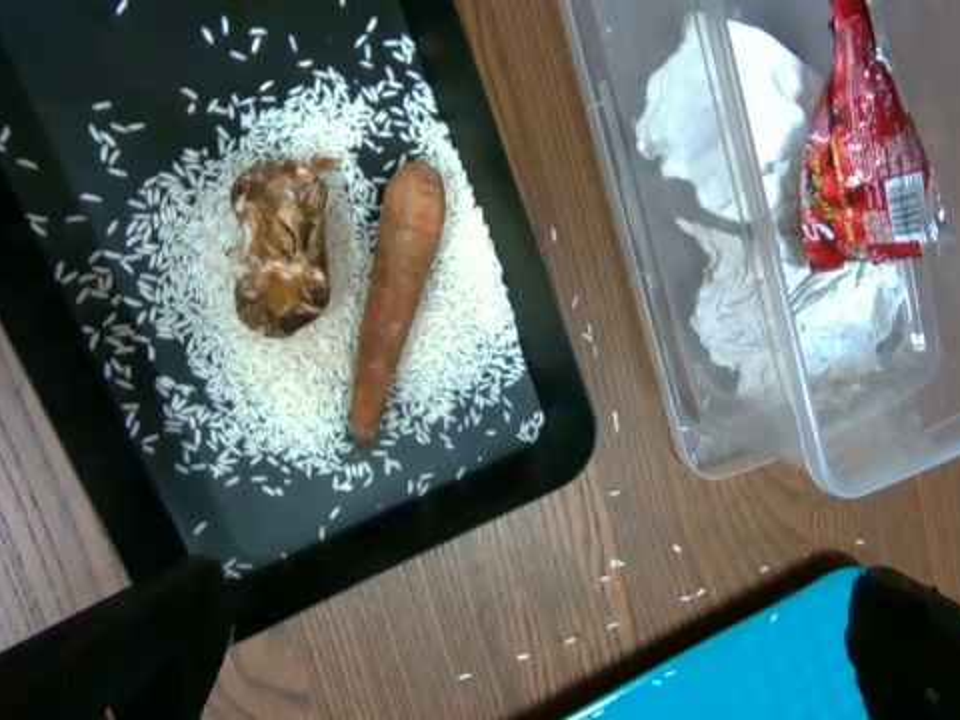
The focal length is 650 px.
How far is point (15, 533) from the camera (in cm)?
24.9
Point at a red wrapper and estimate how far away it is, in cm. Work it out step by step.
Location: (867, 169)
Edge pixels: (811, 136), (917, 136)
Span in pixels = 917 - 811 = 106 px
Physical span ≈ 4.9 cm
Depth = focal length · physical span / span in pixels = 650 · 4.9 / 106 = 30.0 cm
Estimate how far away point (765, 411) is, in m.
0.34
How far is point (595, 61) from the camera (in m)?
0.31
